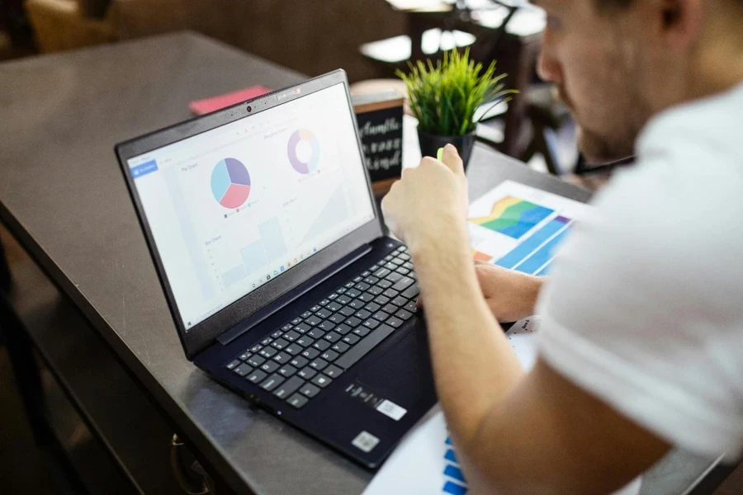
Query: Measure the laptop keyboard seen at x=332, y=332 to the laptop seen at x=287, y=265, straight line. I need it in millimeters. Leave out the unit.
Result: 104
Query: Let me know the depth of the laptop seen at x=287, y=265. I need it in millimeters. Leave out the unit.
Result: 985
Query: The keyboard key seen at x=364, y=346 — depth? I need it in millimeters. Leave out the unit.
Result: 911
Query: For this image, determine the depth of the laptop keyboard. I need it in millimeters. Leave out the unit.
Result: 930
Query: If you measured the laptop seen at x=287, y=265 with a tape, what would you get along its longest side? I need it in millimeters. Leave out the unit.
Result: 404
